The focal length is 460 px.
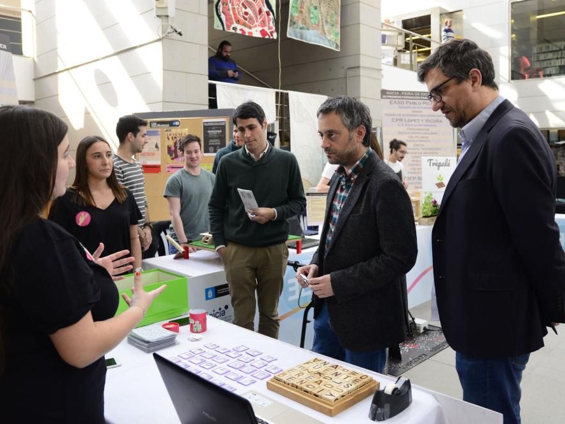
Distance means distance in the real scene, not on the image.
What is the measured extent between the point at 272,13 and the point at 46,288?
606 centimetres

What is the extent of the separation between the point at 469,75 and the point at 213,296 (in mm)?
1925

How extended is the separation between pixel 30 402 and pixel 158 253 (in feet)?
11.9

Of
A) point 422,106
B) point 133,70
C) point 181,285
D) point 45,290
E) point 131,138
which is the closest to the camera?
point 45,290

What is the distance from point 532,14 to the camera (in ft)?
41.0

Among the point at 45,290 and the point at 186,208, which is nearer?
the point at 45,290

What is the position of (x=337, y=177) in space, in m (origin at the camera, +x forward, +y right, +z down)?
(1.90, 0.23, -0.14)

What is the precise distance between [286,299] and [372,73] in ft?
19.8

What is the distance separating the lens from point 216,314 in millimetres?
2848

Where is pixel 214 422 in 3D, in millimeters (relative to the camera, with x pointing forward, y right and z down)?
(973, -144, 445)

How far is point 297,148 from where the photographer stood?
24.1 ft

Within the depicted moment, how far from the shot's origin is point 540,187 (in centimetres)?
131

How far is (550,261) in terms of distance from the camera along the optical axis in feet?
4.39

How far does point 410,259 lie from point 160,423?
0.96 meters

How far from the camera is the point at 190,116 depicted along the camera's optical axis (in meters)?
5.04

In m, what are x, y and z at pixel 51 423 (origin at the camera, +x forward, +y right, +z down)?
(0.94, -0.47, 0.43)

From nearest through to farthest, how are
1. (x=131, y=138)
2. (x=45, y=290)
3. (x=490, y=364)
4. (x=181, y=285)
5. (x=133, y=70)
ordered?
(x=45, y=290) → (x=490, y=364) → (x=181, y=285) → (x=131, y=138) → (x=133, y=70)

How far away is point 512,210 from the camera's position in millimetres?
1326

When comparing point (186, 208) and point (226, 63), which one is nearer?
point (186, 208)

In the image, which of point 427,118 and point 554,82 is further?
point 554,82

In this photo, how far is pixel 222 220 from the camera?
2.76 metres

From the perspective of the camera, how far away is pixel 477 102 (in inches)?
58.8

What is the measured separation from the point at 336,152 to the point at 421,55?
12.9 meters
